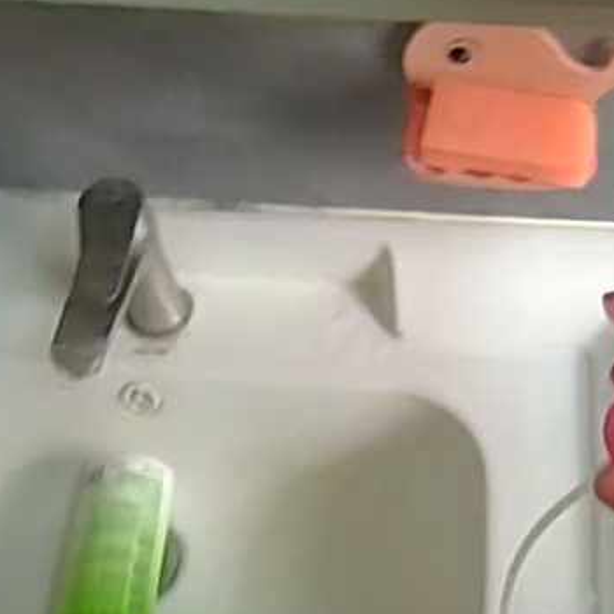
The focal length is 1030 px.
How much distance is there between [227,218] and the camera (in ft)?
2.744

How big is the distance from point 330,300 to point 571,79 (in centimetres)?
27.5

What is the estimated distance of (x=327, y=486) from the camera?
32.35 inches

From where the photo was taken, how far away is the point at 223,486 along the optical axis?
0.842m

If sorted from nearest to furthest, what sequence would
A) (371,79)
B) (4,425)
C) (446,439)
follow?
(371,79) < (446,439) < (4,425)

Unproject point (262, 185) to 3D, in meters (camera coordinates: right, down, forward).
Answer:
(-0.033, -0.096, 0.814)

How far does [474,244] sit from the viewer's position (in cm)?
76.6

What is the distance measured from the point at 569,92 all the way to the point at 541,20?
0.106 metres

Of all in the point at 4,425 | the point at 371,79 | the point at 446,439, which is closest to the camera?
the point at 371,79

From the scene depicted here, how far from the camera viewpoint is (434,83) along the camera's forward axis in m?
0.654

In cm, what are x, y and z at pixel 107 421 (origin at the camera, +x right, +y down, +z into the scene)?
(-14.9, 8.7, 84.0)

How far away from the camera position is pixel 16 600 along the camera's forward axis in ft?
2.839

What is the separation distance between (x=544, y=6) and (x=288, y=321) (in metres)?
0.370

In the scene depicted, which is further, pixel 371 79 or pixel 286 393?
pixel 286 393

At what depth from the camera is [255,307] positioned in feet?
2.743

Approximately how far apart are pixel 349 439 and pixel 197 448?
0.397 ft

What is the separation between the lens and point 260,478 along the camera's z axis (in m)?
0.838

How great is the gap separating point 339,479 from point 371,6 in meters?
0.402

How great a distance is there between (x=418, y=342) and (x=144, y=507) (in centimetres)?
23.6

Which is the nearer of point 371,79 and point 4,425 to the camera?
point 371,79

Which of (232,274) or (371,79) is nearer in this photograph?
(371,79)

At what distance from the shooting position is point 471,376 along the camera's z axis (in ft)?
2.533

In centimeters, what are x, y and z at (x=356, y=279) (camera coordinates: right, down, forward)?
(4.1, -2.2, 82.5)
